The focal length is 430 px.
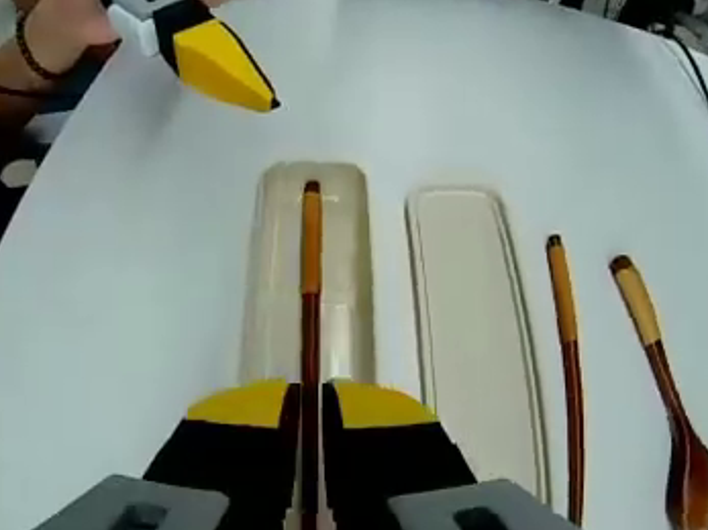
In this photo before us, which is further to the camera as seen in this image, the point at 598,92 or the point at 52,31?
the point at 598,92

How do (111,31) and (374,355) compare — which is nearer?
(374,355)

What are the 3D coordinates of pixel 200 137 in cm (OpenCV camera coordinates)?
(-9.0, -7.4, 23.4)

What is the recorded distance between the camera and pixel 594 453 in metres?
0.167

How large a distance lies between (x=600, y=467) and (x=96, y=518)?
200 mm

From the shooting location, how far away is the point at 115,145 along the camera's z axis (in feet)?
0.741

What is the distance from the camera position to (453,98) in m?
0.270

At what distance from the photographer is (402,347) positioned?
0.187 m

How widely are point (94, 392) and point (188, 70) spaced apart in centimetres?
14.4

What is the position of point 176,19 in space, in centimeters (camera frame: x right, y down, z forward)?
(-7.2, -9.8, 14.3)

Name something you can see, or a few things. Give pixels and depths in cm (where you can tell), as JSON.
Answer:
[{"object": "wooden chopstick", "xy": [309, 312], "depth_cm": 18.3}, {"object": "case lid", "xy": [470, 312], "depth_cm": 19.7}, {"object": "wooden spoon", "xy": [668, 400]}, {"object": "open cutlery case", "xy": [280, 261], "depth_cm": 20.0}]

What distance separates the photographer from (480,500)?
60 millimetres

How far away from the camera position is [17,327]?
0.165 metres

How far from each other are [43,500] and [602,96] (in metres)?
0.447

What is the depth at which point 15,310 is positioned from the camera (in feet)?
0.554

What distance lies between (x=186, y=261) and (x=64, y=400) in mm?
91

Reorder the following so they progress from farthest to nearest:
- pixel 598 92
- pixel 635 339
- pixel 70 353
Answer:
pixel 598 92 → pixel 635 339 → pixel 70 353

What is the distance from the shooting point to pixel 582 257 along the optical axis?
0.218 metres
